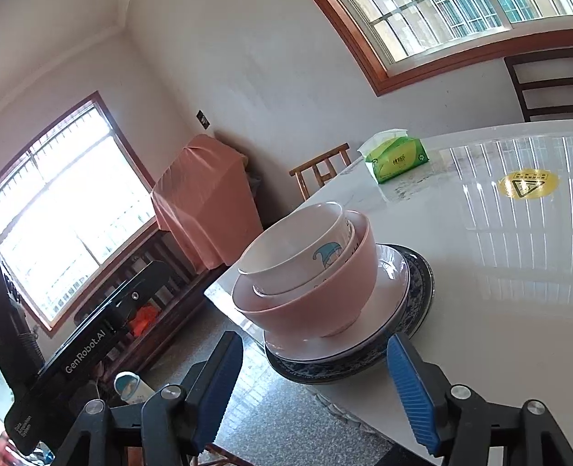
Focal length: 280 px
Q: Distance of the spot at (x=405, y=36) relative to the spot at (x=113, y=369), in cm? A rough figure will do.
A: It's about 321 cm.
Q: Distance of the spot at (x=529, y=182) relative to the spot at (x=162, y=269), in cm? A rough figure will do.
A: It's about 46 cm.
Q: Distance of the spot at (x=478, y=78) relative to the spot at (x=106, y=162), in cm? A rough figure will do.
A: It's about 326 cm.
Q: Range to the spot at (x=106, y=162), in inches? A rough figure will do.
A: I'd estimate 101 in.
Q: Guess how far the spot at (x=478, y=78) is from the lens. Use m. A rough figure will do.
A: 0.83 m, roughly.
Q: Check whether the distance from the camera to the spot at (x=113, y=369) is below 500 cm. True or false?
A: true
